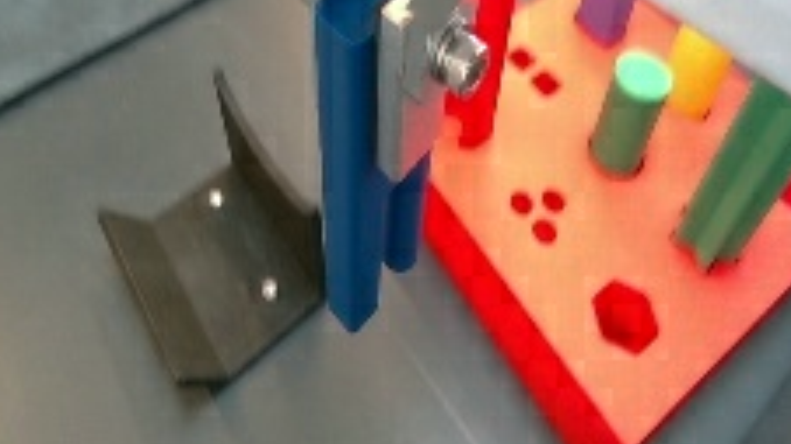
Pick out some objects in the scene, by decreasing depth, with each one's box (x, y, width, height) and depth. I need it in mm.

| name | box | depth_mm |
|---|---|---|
| black metal bracket | [98, 70, 228, 322] | 378 |
| yellow peg | [668, 24, 64, 95] | 348 |
| green peg | [592, 52, 80, 126] | 314 |

